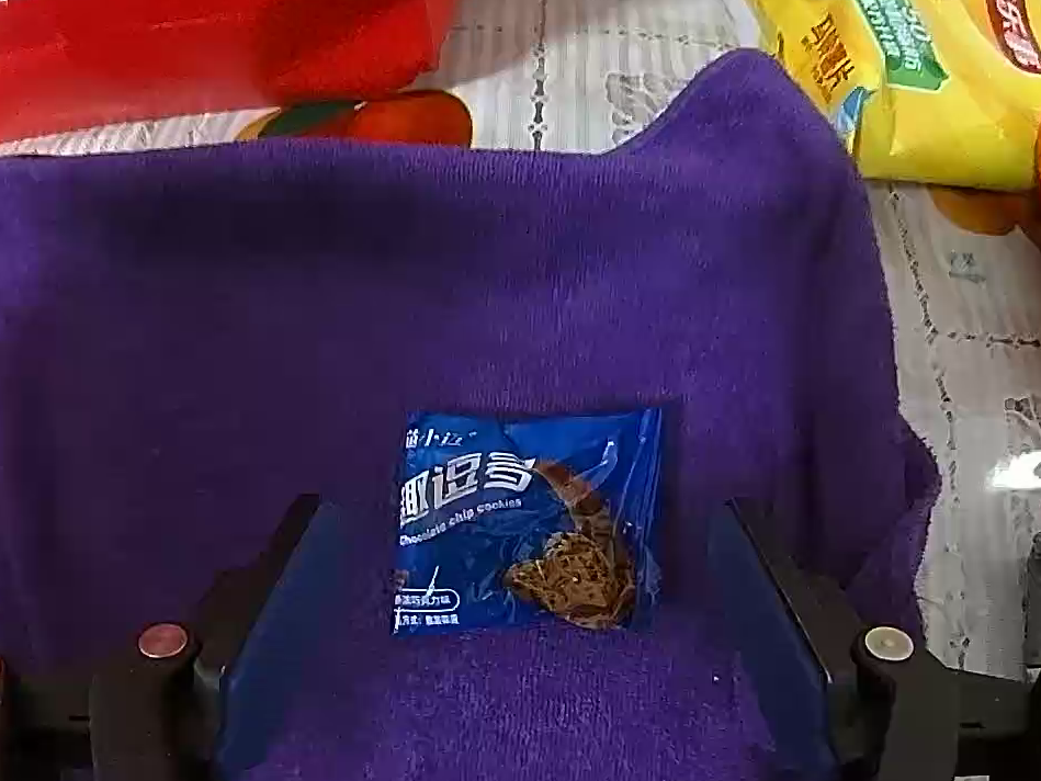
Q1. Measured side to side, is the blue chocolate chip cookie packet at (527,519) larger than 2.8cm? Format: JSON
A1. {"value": true}

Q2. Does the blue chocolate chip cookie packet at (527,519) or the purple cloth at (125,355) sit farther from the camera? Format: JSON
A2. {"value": "purple cloth"}

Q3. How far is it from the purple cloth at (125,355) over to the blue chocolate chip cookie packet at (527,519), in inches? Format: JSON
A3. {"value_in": 4.8}

